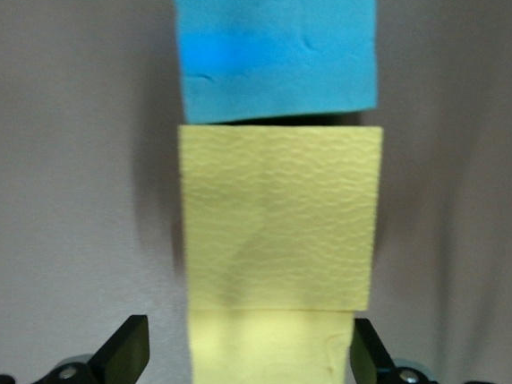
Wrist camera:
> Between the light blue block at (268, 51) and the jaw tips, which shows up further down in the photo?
the jaw tips
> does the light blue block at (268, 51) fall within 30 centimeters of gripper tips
yes
